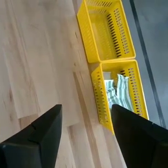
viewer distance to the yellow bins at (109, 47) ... 41 cm
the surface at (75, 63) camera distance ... 35 cm
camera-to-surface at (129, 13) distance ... 181 cm
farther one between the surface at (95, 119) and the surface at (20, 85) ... the surface at (95, 119)
